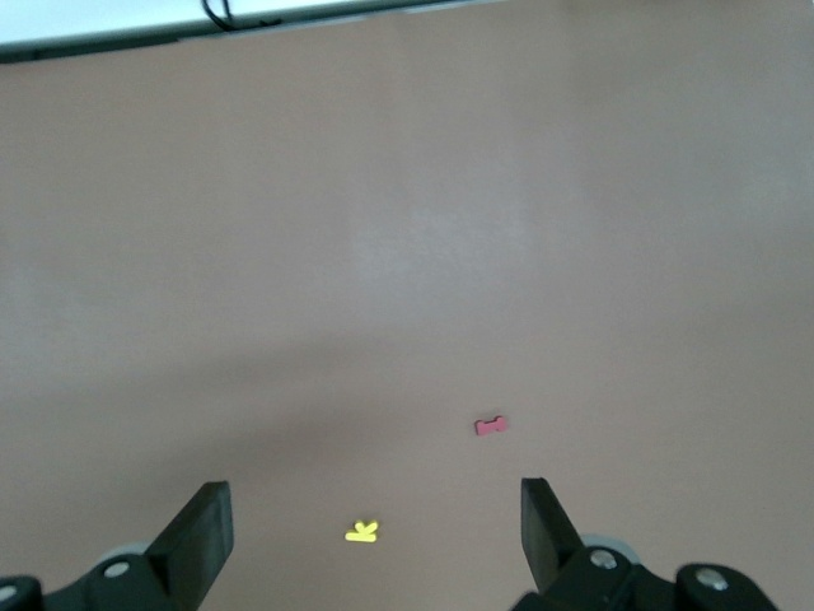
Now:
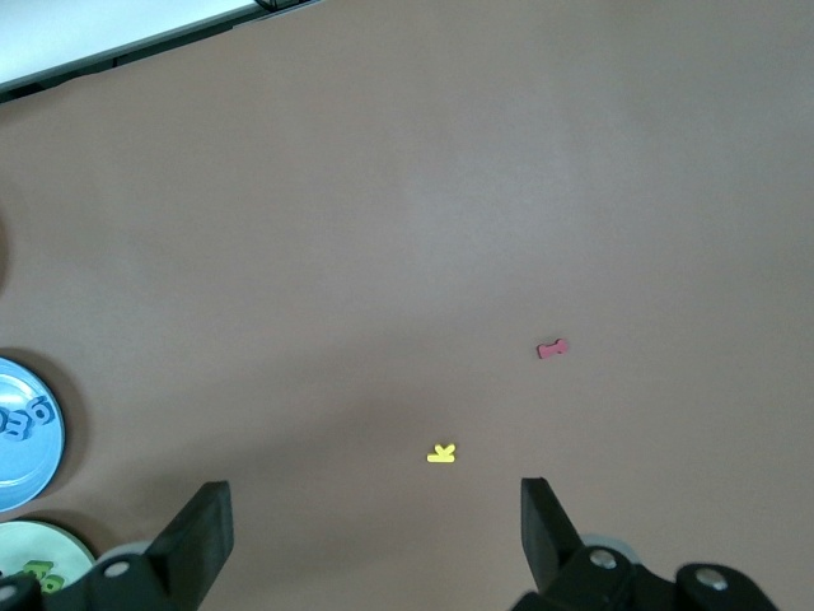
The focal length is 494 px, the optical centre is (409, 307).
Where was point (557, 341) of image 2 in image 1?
[496, 419]
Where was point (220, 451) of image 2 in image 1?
[105, 513]
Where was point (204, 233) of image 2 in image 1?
[117, 262]
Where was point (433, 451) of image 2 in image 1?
[353, 527]
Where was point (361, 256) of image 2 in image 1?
[295, 307]
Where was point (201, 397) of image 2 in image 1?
[90, 449]
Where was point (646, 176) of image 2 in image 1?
[601, 256]
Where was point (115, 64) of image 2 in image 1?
[36, 57]
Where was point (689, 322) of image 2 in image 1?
[631, 409]
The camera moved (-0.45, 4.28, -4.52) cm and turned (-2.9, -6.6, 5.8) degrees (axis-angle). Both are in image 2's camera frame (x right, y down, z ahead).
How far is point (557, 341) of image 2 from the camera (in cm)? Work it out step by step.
Match in image 1: (496, 419)
Lens distortion: small
Corrected for the turn = (496, 419) rotated by (2.9, 6.6, -5.8) degrees = (565, 383)
Parallax in y = 383 - 341 = 42 px
Pixels from centre = 383 - 307 = 76 px
Depth = (focal length * move down - pixels from centre * move ahead) / parallax = (494 * 4.28 - 76 * (-4.52)) / 42 = (2114.32 - (-343.52)) / 42 = 2457.84 / 42 = 58.5 cm
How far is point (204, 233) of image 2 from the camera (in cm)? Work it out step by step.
Match in image 1: (117, 262)
Lens distortion: small
Corrected for the turn = (117, 262) rotated by (2.9, 6.6, -5.8) degrees = (184, 265)
Parallax in y = 265 - 233 = 32 px
Pixels from centre = 265 - 307 = -42 px
Depth = (focal length * move down - pixels from centre * move ahead) / parallax = (494 * 4.28 - (-42) * (-4.52)) / 32 = (2114.32 - 189.84) / 32 = 1924.48 / 32 = 60.1 cm
